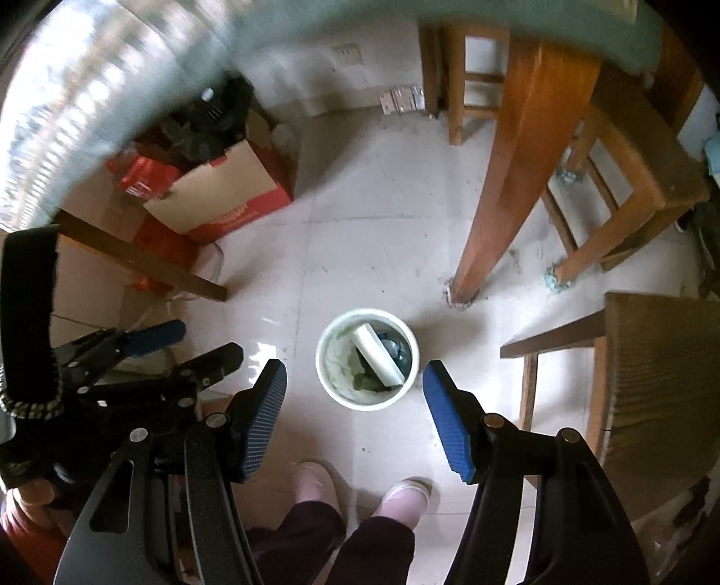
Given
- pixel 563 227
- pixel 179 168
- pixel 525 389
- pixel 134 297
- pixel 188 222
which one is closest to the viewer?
pixel 525 389

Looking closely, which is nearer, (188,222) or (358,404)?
(358,404)

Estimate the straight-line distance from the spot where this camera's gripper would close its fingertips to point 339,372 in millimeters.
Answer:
437

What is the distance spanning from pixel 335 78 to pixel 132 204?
0.836m

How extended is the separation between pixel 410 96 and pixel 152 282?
3.581 feet

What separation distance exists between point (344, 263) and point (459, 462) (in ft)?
2.202

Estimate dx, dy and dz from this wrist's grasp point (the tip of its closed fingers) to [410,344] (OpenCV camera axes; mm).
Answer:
(101, 44, 339)

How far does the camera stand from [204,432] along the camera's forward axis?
69 millimetres

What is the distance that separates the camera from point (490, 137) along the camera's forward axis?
72.1 cm

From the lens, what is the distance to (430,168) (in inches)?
29.09

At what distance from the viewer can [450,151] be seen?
2.424 feet

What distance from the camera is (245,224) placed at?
32.99 inches

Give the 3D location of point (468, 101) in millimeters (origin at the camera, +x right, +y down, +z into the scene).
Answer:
(414, -696, 739)

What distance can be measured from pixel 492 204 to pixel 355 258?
1.665 ft

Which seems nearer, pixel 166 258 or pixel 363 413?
pixel 363 413

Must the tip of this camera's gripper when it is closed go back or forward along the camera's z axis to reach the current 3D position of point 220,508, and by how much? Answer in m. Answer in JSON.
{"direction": "back", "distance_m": 0.085}

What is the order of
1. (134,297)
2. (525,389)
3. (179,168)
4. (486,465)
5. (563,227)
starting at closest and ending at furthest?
(486,465)
(525,389)
(563,227)
(179,168)
(134,297)

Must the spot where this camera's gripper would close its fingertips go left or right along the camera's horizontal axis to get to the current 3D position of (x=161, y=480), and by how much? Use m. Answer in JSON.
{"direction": "left", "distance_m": 0.058}

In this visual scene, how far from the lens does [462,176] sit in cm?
70.9

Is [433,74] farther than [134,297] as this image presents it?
No

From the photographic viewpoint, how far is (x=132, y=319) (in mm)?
843

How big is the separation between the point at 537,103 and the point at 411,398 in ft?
1.998

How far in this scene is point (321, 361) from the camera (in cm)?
49.8

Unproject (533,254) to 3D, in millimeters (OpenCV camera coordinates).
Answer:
(478, -111, 608)

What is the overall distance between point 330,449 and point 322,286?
1.377 ft

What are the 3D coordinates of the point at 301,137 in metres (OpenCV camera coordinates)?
(-0.183, -0.590, 0.895)

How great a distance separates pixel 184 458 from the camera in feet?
0.203
